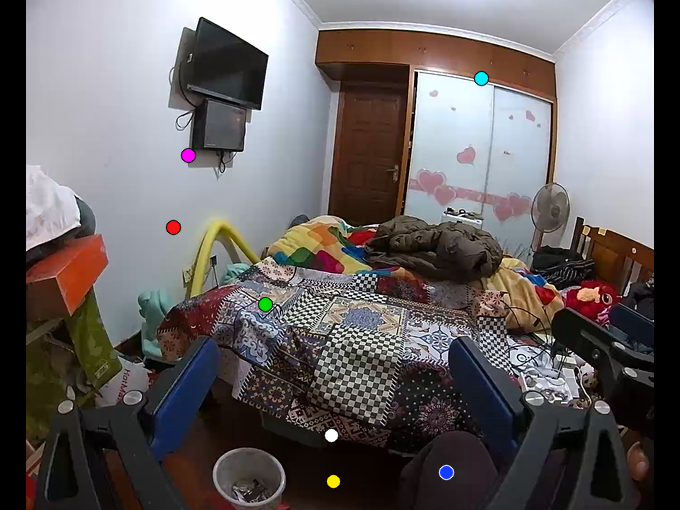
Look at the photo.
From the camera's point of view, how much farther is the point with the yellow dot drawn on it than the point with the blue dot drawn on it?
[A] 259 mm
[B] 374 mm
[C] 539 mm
B
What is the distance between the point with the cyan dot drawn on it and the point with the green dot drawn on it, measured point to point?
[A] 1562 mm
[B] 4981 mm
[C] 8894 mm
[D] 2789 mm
D
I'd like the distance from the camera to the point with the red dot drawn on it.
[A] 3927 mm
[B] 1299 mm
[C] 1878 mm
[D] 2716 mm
B
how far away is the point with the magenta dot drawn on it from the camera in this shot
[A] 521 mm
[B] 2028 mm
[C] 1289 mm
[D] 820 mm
C
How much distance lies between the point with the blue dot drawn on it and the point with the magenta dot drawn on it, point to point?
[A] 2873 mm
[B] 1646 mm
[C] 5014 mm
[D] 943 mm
B
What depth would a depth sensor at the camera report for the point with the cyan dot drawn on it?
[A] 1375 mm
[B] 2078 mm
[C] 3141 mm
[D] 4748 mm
B
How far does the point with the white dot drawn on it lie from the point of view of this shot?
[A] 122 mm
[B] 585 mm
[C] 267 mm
B
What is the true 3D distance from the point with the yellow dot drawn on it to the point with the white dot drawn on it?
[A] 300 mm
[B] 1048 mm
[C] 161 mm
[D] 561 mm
A
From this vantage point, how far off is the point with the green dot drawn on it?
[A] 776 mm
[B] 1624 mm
A
